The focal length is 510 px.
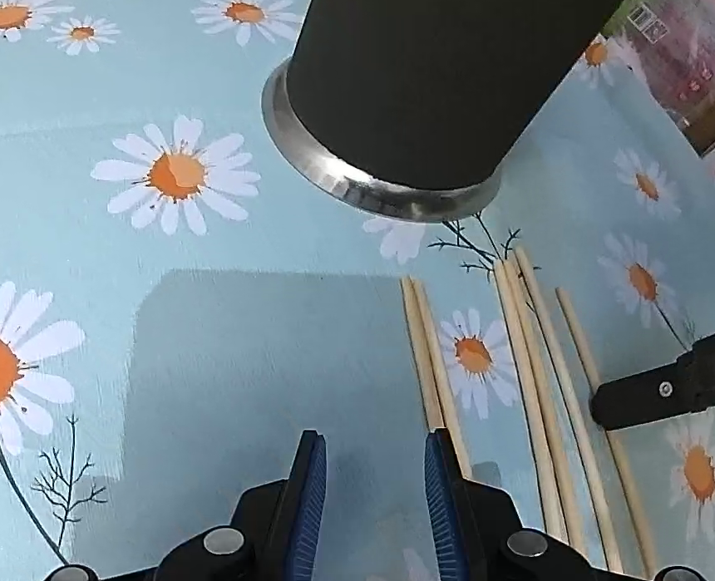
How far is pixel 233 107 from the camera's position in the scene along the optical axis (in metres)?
0.213

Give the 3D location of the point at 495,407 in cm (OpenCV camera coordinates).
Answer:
(5.0, 4.2, 17.7)

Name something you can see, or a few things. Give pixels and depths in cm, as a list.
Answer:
- tall dark utensil holder (483, 4): 13.6 cm

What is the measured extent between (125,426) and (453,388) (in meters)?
0.109

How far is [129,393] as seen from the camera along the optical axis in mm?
139

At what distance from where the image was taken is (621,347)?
0.709 ft

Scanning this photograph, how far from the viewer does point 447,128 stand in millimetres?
181

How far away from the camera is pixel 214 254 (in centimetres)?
17.2

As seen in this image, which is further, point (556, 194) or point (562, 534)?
point (556, 194)

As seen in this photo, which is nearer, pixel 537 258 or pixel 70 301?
pixel 70 301

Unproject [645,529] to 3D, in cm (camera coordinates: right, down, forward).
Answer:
(11.7, 9.6, 16.9)

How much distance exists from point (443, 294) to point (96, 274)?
4.98 inches

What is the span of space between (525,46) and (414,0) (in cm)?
3.9

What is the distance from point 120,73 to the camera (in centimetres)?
20.3

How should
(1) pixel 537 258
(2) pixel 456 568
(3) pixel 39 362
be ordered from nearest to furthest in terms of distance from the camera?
(2) pixel 456 568 < (3) pixel 39 362 < (1) pixel 537 258

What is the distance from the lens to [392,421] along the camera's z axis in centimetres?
16.2

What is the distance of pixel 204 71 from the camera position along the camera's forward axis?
221 mm

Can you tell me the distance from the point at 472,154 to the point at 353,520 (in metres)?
0.143
